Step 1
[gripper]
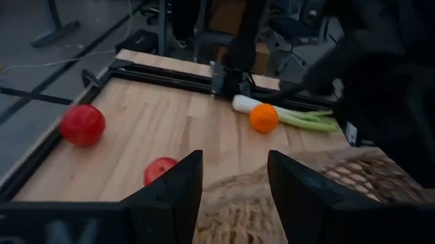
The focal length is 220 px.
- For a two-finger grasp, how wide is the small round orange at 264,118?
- Approximately 7.6 centimeters.
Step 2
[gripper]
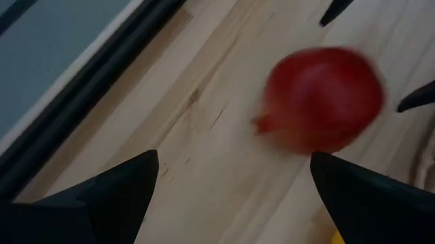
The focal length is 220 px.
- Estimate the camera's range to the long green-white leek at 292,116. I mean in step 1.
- The long green-white leek at 292,116 sits about 64.1 centimeters away.
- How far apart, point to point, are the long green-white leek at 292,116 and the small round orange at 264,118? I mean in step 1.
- 11.9 centimeters or so.
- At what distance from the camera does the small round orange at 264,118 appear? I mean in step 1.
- Close to 57.4 centimeters.
